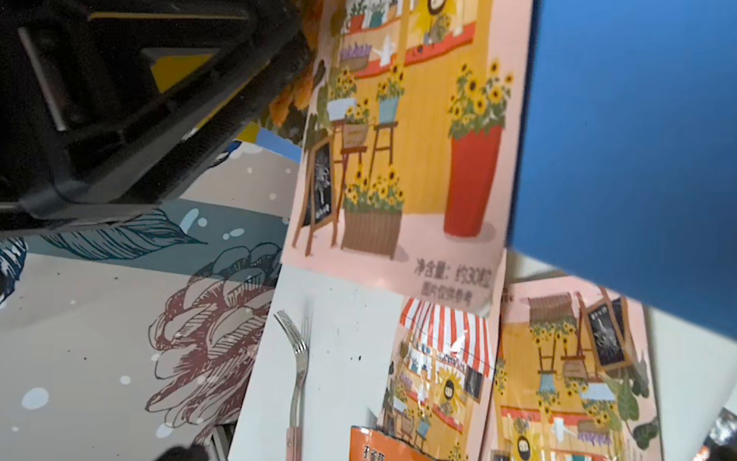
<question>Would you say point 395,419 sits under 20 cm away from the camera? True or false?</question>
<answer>false</answer>
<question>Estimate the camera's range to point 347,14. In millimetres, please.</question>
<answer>approx. 187 mm</answer>
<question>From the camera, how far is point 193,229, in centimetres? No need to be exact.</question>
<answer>approx. 64 cm</answer>
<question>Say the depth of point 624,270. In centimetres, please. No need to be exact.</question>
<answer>approx. 8 cm</answer>
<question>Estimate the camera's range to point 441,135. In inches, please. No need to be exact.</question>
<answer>approx. 5 in</answer>
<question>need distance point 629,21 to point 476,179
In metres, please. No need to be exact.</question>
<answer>approx. 0.05 m</answer>
